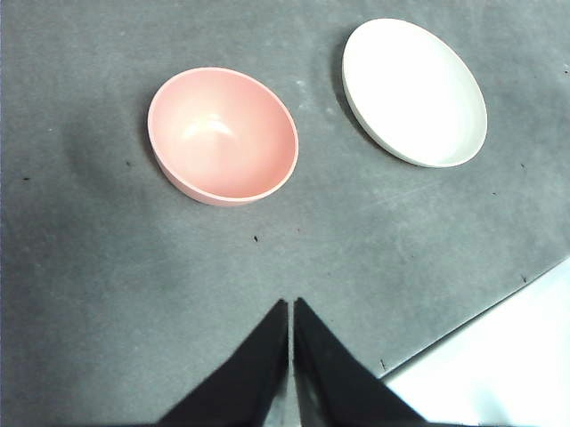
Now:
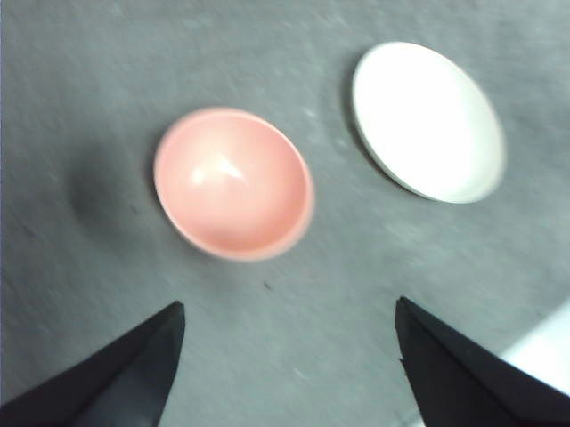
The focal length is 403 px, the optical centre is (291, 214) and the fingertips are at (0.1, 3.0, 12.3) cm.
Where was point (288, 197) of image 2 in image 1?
[276, 153]
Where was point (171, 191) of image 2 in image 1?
[163, 140]
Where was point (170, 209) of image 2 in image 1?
[163, 156]
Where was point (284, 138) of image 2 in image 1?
[273, 95]
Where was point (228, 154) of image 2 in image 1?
[218, 111]
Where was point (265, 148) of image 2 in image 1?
[255, 106]
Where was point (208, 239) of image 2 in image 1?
[200, 186]
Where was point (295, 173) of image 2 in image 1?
[284, 131]
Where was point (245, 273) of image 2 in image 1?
[234, 225]
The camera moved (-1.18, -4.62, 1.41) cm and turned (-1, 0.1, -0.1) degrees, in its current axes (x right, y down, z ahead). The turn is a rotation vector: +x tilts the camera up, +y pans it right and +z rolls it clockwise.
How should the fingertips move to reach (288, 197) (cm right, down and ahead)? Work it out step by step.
Same point in image 1: (276, 153)
Lens distortion: small
Without the rotation = (276, 153) rotated by (1, -0.1, 0.1) degrees = (275, 146)
Shift in y = 146 − 197 = -51 px
Pixels from centre = 146 − 214 = -68 px
Depth = (focal length × move down − pixels from centre × move ahead) / shift = (403 × (-4.62) − (-68) × 1.41) / (-51) = (-1861.86 − (-95.88)) / (-51) = -1765.98 / (-51) = 34.6 cm
Right of the camera = (x − centre x) × depth / focal length = (288 − 291) × 34.6 / 403 = -0.3 cm
Down from the camera = (y − centre y) × depth / focal length = (197 − 214) × 34.6 / 403 = -1.5 cm
From the fingertips = (right, down, depth) − fingertips = (-0.3, -1.5, 34.6) − (0.1, 3.0, 12.3) = (-0.4, -4.5, 22.3) cm
Between the fingers? no
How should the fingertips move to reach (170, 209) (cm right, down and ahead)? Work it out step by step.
Same point in image 1: (163, 156)
Lens distortion: small
Without the rotation = (163, 156) rotated by (1, -0.1, 0.1) degrees = (162, 149)
Shift in y = 149 − 209 = -60 px
Pixels from centre = 149 − 214 = -65 px
Depth = (focal length × move down − pixels from centre × move ahead) / shift = (403 × (-4.62) − (-65) × 1.41) / (-60) = (-1861.86 − (-91.65)) / (-60) = -1770.21 / (-60) = 29.5 cm
Right of the camera = (x − centre x) × depth / focal length = (170 − 291) × 29.5 / 403 = -8.9 cm
Down from the camera = (y − centre y) × depth / focal length = (209 − 214) × 29.5 / 403 = -0.4 cm
From the fingertips = (right, down, depth) − fingertips = (-8.9, -0.4, 29.5) − (0.1, 3.0, 12.3) = (-9.0, -3.4, 17.2) cm
Between the fingers? no
